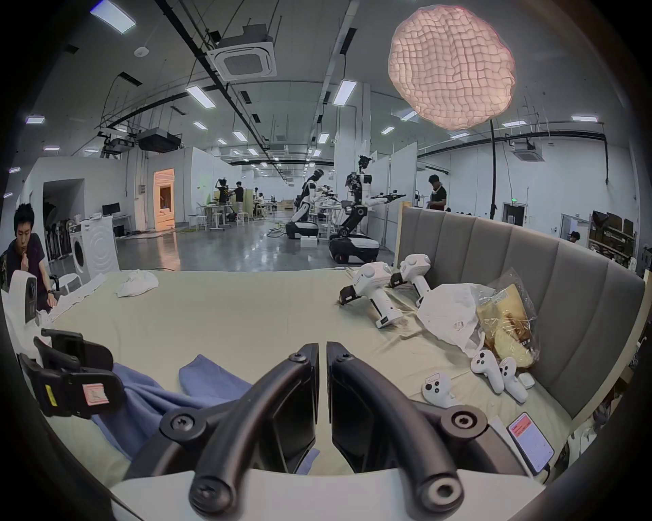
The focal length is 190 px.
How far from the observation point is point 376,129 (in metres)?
5.855

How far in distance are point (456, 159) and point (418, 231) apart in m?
7.732

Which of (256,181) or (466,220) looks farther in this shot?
(256,181)

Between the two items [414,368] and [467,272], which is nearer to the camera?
[414,368]

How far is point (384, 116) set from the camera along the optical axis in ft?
17.863

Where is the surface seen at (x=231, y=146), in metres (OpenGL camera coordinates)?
(-3.712, 4.459, -6.083)

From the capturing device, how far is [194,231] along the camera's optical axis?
15.772ft

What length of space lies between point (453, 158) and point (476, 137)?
5.266 ft

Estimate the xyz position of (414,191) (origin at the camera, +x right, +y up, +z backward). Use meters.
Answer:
(1.189, 0.936, -2.319)

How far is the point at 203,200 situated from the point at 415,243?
7.191m

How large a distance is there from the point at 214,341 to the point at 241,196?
649.1 centimetres

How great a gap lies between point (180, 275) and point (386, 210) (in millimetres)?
3377

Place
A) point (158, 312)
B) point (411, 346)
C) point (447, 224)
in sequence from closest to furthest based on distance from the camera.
point (411, 346) → point (158, 312) → point (447, 224)

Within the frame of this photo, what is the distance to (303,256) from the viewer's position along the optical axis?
2958 mm

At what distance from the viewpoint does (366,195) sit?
7.888ft

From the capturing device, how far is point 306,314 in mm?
616

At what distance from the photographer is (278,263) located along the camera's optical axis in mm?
2613

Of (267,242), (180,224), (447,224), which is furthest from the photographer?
(180,224)

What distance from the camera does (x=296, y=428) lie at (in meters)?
0.066

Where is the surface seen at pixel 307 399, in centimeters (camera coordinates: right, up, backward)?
(-0.9, -6.4, -7.4)

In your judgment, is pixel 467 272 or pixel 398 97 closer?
pixel 467 272

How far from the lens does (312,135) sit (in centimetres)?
649.9

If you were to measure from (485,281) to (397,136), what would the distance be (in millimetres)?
7797
